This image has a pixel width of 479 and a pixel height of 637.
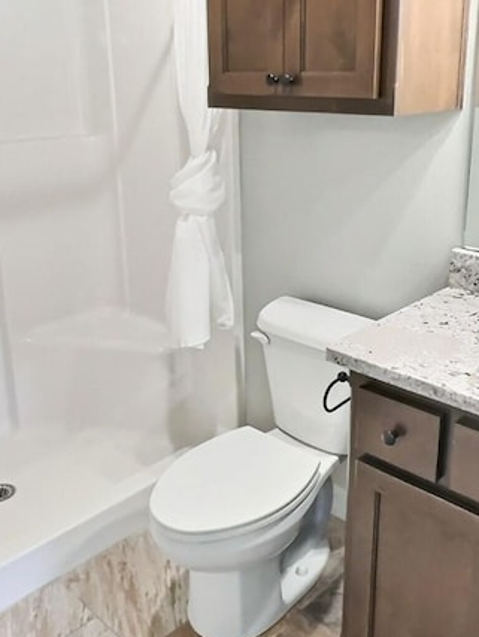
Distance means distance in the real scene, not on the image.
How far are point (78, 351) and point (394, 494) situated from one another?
65.1 inches

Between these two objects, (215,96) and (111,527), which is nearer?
(215,96)

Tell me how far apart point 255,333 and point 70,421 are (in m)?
0.97

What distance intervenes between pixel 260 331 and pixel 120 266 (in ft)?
3.17

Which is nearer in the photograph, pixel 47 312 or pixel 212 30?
pixel 212 30

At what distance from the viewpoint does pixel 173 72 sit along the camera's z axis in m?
2.35

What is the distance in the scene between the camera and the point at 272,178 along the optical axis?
6.90ft

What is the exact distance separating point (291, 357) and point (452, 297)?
1.70ft

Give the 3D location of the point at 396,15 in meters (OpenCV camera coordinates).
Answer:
(0.33, -0.65, 1.34)

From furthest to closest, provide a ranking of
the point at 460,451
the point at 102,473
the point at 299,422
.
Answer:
the point at 102,473 → the point at 299,422 → the point at 460,451

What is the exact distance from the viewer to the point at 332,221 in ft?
6.53

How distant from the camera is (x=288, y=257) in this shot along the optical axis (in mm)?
2161

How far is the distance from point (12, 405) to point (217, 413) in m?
0.83

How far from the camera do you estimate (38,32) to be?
8.11 feet

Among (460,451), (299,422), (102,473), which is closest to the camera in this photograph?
(460,451)

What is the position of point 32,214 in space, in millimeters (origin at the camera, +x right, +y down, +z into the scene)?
(-829, -424, 2604)

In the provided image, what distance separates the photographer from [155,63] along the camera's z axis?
2.40 metres

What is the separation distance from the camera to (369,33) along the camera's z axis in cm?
137

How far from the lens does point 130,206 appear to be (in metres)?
2.74

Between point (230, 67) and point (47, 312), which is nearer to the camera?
point (230, 67)

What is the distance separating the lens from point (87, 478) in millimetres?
2426

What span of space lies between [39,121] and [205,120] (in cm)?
91

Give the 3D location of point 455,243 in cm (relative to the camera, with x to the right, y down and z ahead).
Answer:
(57, -20, 172)
